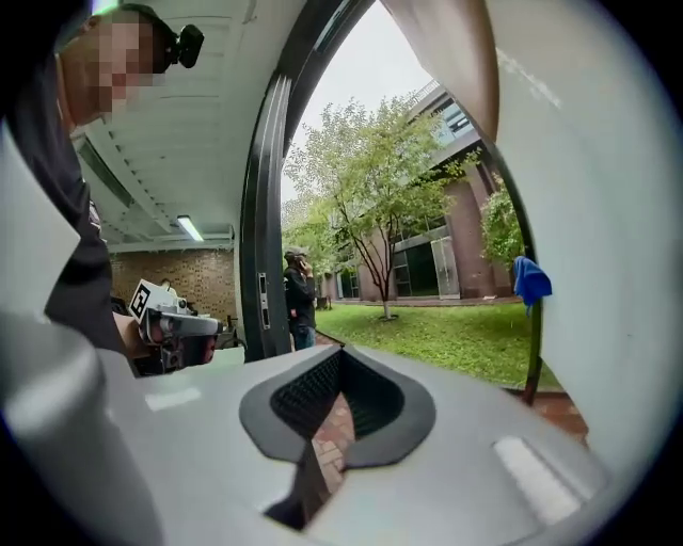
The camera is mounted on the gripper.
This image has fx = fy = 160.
Let me know the depth of the surface at (x=486, y=191). Roughly is fine.
4.1 m.
Let me know the depth of the surface at (x=210, y=289). Roughly is fine.
3.0 m.
Let me know the depth of the surface at (x=474, y=300). Roughly is fine.
4.6 m.
Let me know the depth of the surface at (x=402, y=270). Roughly is fine.
7.7 m.
Let me know the depth of the surface at (x=314, y=335). Roughly is fine.
1.6 m.
